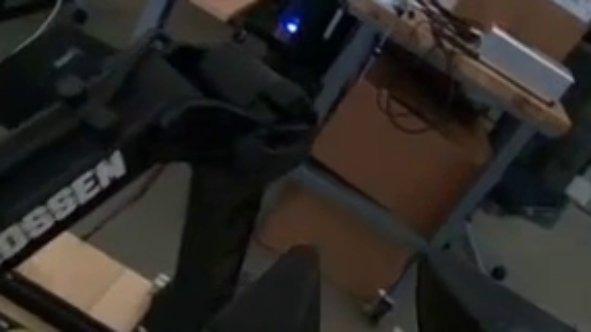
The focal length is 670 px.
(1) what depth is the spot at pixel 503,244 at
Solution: It's 355.0 cm away.
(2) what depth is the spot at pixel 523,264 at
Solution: It's 347.1 cm away.
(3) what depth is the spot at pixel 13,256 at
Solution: It's 29.4 cm away.
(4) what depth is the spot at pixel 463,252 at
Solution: It's 319.1 cm away.
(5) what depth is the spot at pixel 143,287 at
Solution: It's 78.1 cm away.
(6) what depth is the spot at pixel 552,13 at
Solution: It's 223.5 cm away.
